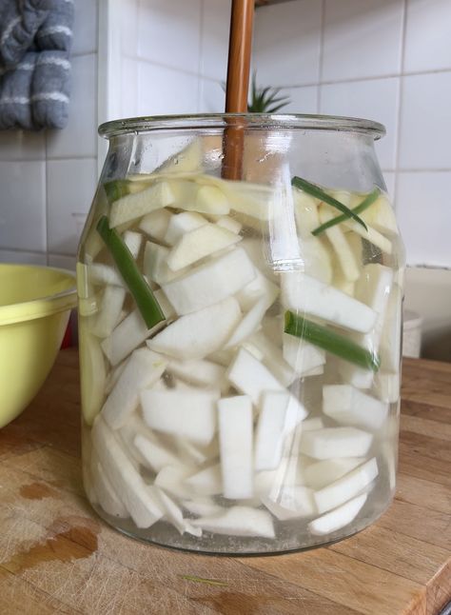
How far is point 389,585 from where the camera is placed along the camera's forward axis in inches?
14.7

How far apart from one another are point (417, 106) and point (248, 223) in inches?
30.6

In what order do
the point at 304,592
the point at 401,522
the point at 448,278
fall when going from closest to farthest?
1. the point at 304,592
2. the point at 401,522
3. the point at 448,278

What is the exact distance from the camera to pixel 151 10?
1.06 metres

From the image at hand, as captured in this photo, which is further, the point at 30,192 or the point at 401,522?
the point at 30,192

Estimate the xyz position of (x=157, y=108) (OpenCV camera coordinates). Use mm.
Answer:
(-115, -337, 1093)

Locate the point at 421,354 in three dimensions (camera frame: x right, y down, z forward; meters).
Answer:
(0.33, 0.08, 1.08)

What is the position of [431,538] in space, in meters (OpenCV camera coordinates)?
(0.14, 0.15, 0.43)

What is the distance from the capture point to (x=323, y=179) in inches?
16.4

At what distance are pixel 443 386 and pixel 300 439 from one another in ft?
1.50

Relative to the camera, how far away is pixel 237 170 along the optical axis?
0.41 metres

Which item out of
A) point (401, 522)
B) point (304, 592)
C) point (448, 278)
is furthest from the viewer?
point (448, 278)

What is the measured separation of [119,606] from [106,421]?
119 millimetres

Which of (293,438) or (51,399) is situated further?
(51,399)

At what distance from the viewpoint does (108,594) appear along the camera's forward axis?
362 mm

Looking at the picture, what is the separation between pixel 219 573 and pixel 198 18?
101 centimetres

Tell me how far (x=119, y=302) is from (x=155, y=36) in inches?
31.1

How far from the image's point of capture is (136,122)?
0.41 m

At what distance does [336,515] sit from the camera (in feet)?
1.36

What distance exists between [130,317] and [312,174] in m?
0.15

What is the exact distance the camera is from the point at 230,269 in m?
0.39

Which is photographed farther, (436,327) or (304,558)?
(436,327)

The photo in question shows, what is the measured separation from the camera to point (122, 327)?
41cm
